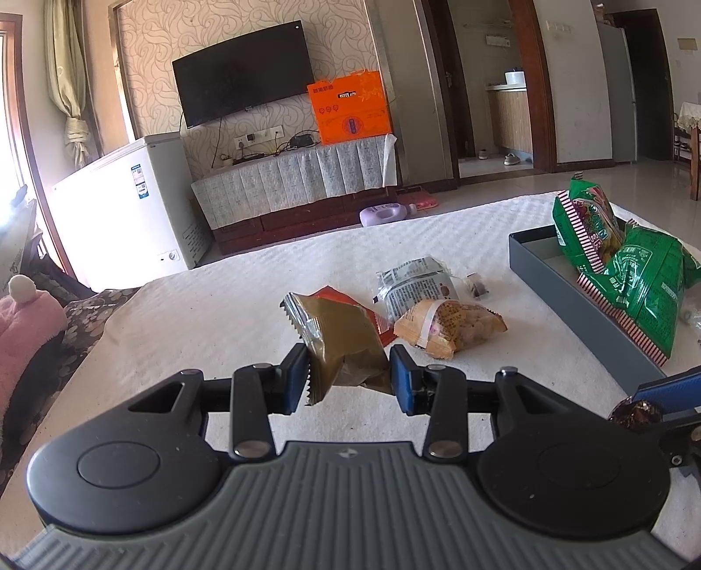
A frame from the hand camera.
Comparing how far the spot at pixel (427, 286) and the spot at pixel (218, 399) are from the camera, the farther is the spot at pixel (427, 286).
Given the spot at pixel (132, 339) and the spot at pixel (357, 85), the farther one from the lens is the spot at pixel (357, 85).
The scene depth at the spot at pixel (410, 370) is 0.104 meters.
The nearer to the camera, of the spot at pixel (293, 17) and the spot at pixel (398, 301), is the spot at pixel (398, 301).
